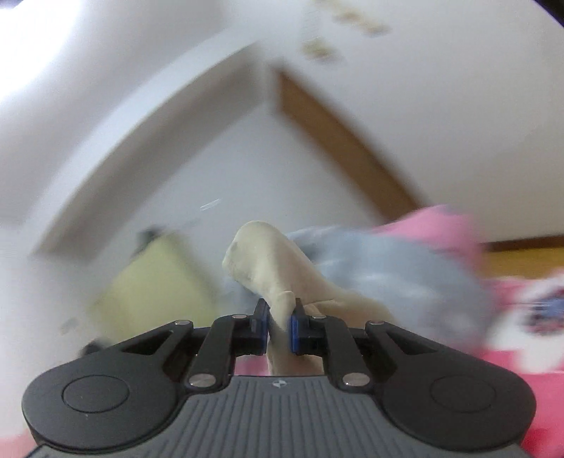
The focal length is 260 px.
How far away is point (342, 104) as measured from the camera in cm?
147.9

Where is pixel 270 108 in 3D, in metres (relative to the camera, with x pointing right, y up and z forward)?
(-0.090, 1.332, 2.388)

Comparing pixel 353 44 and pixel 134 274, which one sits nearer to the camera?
pixel 353 44

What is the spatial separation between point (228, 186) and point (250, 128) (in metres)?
0.691

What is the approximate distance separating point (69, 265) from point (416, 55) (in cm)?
340.4

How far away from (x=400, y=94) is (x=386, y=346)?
133.7 centimetres

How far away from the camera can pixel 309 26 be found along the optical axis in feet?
3.526

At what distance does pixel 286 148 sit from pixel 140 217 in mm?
1688

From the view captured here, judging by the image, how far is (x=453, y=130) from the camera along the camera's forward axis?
0.920 m

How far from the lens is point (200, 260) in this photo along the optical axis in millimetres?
2479

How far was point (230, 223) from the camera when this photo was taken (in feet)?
8.278

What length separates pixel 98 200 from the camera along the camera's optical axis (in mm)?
2466

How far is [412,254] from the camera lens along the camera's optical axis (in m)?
0.409

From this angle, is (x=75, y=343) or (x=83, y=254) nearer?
(x=75, y=343)

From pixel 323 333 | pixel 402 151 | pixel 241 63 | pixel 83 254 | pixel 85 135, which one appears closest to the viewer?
pixel 323 333

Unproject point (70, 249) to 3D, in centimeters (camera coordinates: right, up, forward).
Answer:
(-252.8, -8.7, 243.0)

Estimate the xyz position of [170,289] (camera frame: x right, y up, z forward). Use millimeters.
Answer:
(-920, -398, 2053)

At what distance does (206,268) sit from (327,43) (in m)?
2.132

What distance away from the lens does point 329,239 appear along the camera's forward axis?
21.99 inches

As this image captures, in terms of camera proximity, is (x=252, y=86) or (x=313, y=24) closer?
(x=313, y=24)

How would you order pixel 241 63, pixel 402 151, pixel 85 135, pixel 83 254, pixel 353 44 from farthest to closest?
pixel 83 254
pixel 241 63
pixel 85 135
pixel 402 151
pixel 353 44

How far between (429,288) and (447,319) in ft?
0.194

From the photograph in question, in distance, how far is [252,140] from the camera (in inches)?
102.36
